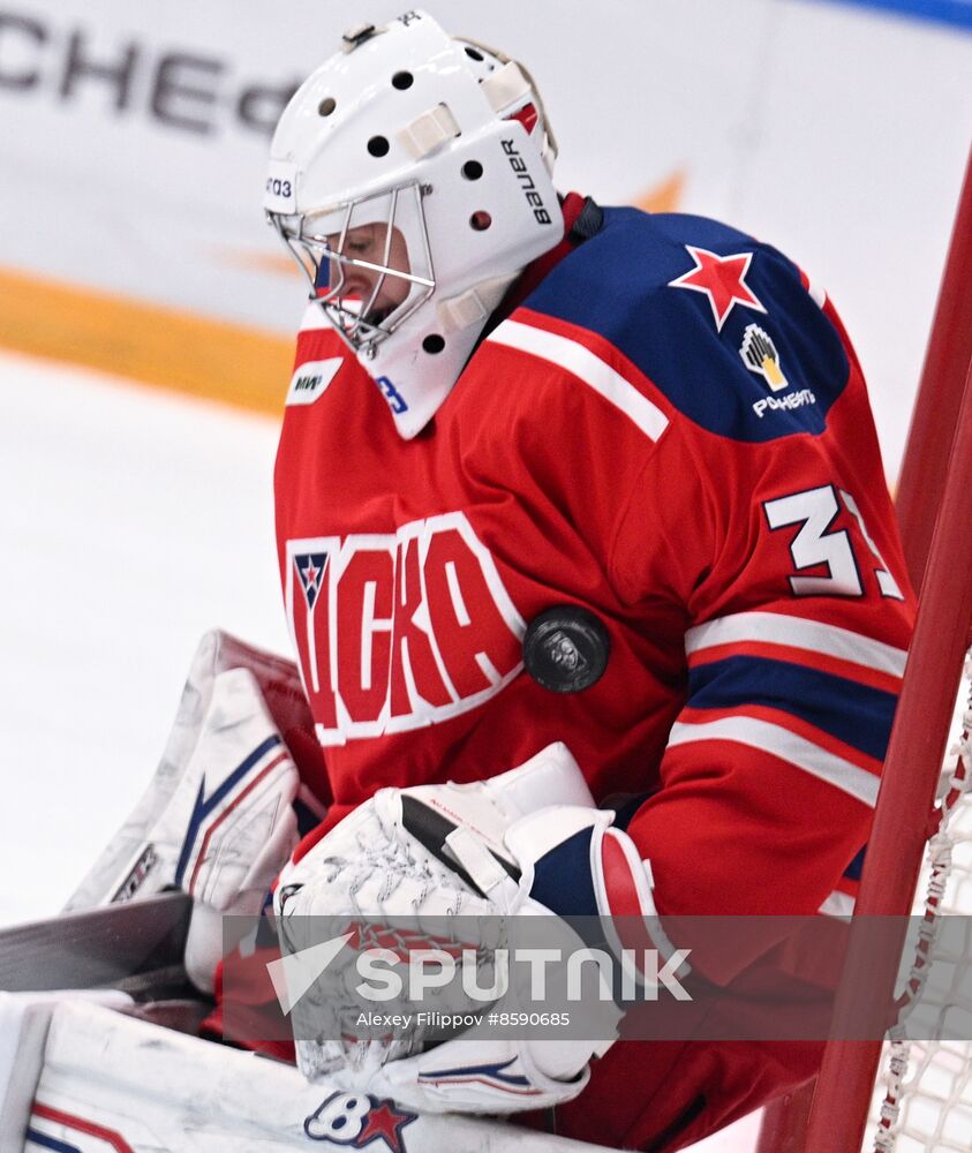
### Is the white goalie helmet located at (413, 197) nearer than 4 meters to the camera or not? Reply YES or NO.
YES.

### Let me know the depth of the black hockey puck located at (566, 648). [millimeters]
~2107 millimeters.

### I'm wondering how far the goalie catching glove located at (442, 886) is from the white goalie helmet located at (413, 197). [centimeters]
~61.3 centimeters.

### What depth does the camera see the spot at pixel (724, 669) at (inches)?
~80.3 inches.

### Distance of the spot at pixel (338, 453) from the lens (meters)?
~2.318 meters.

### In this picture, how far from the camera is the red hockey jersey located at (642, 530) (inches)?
~81.7 inches.

